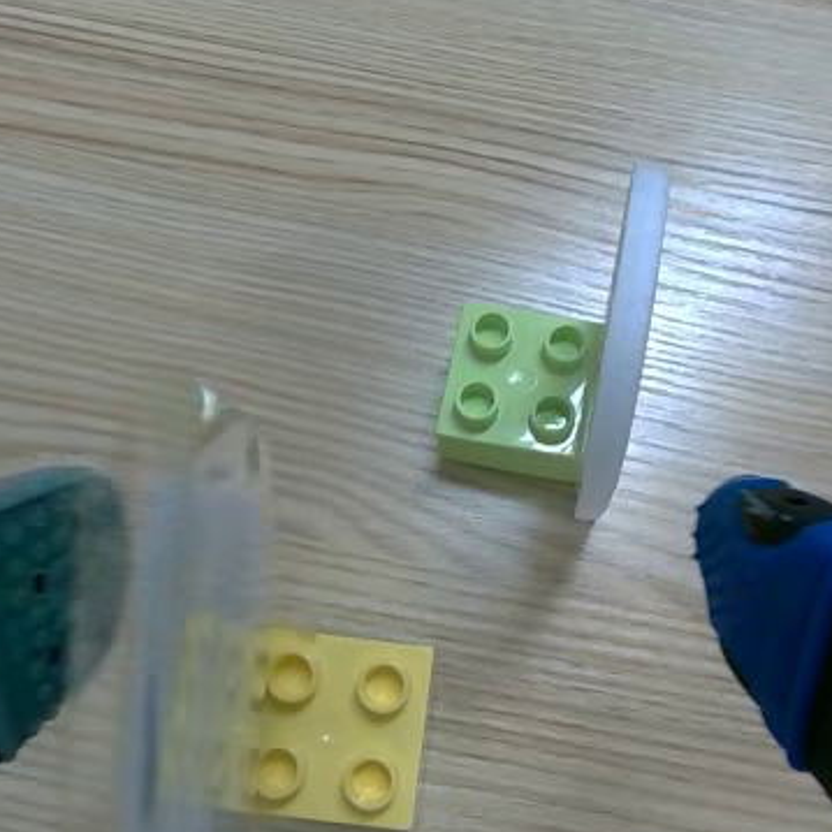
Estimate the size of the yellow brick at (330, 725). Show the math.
Real size ~ 3.8 cm
Opposite edges: (318, 822), (342, 636)
Size in pixels = sqrt((342 - 318)**2 + (822 - 636)**2) = 188 px
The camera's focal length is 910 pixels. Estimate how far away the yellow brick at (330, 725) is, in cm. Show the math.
Depth = focal length * real size / size in pixels = 910 * 3.8 / 188 = 18.4 cm
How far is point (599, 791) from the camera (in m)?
0.200
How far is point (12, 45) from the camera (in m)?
0.237
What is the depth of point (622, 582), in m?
0.211
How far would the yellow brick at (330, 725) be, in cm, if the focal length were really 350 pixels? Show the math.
Depth = focal length * real size / size in pixels = 350 * 3.8 / 188 = 7.1 cm
